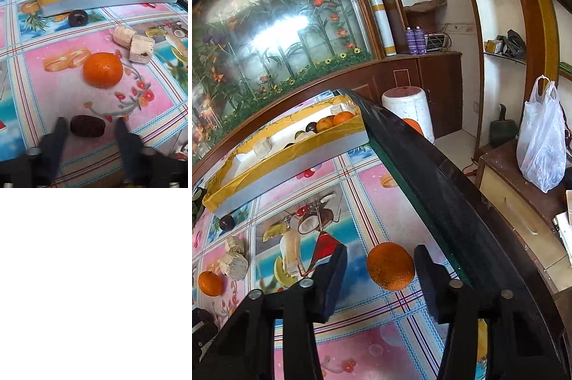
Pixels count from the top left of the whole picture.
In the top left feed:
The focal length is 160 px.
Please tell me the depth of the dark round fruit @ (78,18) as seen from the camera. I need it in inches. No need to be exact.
8
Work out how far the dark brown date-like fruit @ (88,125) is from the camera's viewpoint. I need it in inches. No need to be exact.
4
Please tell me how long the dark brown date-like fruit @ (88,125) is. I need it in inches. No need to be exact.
1
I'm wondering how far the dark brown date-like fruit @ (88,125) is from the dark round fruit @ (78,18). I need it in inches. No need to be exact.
6
